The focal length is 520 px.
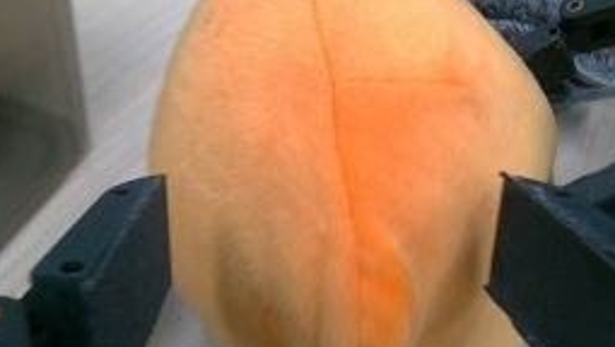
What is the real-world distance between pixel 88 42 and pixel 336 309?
245mm

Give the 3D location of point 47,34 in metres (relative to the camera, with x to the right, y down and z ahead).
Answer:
(-0.092, -0.049, 0.180)

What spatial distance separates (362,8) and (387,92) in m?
0.02

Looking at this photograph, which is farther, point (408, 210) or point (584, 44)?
point (584, 44)

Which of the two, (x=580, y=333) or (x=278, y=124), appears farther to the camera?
(x=278, y=124)

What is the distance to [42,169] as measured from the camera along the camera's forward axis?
20.8cm

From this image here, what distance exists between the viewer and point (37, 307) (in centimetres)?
6.7

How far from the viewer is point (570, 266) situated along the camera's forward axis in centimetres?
7.8

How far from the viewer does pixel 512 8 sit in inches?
10.68

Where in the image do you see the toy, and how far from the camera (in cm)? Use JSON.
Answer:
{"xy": [343, 138], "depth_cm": 10.9}

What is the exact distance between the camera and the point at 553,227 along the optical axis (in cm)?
8.3

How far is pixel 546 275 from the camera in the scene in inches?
3.32

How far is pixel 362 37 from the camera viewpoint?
0.375 ft

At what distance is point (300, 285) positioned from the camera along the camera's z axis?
0.11m

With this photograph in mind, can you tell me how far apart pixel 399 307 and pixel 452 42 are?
0.06m

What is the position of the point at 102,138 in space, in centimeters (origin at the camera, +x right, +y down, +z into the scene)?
(-9.6, -1.6, 24.1)

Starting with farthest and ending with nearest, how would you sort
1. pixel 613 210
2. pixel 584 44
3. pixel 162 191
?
pixel 584 44 > pixel 613 210 > pixel 162 191

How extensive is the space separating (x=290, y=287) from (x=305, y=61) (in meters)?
0.05
